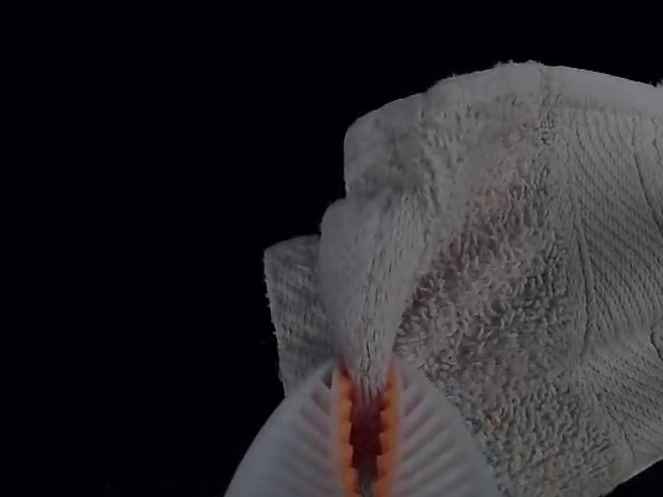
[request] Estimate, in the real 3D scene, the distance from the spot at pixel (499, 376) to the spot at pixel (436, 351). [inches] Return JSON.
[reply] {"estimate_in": 0.7}
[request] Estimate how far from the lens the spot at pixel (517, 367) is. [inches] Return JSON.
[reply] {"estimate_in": 5.9}
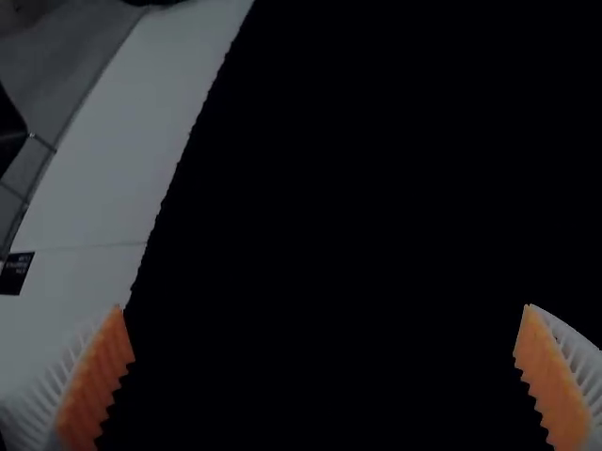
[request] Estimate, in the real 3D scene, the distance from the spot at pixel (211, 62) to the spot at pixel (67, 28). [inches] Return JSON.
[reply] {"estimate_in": 134.1}
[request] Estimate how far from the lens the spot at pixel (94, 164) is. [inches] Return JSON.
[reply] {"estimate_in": 18.5}
